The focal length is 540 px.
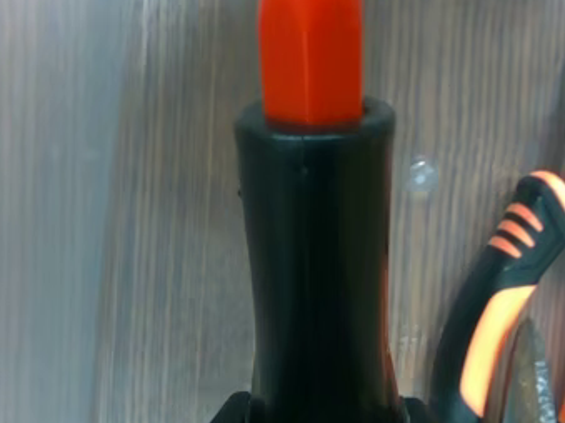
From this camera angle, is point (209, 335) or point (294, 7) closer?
point (294, 7)

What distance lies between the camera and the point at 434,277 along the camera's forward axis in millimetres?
150

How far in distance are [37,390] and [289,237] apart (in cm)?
11.6

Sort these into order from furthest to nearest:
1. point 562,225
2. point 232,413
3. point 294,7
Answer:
point 562,225, point 232,413, point 294,7

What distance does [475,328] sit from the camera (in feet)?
0.44

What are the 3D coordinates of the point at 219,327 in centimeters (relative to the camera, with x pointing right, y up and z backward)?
(-1.7, -3.2, -14.9)

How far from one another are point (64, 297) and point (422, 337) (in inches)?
3.88

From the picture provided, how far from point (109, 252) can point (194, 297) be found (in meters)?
0.03

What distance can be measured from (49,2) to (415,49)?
9.6 cm

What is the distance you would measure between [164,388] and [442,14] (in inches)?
5.04

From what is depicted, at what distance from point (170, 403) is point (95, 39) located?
9.9 centimetres

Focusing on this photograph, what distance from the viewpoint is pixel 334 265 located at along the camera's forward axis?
65 mm

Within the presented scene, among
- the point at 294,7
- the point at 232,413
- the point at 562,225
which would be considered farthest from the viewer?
the point at 562,225

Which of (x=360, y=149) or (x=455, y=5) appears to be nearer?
(x=360, y=149)

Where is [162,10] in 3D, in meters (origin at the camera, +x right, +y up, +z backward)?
(-0.031, 0.052, -0.144)

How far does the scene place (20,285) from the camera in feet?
0.48

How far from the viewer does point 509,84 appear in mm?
148

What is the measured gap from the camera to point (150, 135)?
0.15 m

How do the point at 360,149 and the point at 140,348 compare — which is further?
the point at 140,348

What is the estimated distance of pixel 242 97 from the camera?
146 mm

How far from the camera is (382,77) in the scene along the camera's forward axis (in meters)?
0.15

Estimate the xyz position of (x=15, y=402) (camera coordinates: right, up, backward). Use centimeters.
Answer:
(-7.1, -5.1, -14.9)

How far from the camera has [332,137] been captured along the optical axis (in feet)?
0.20
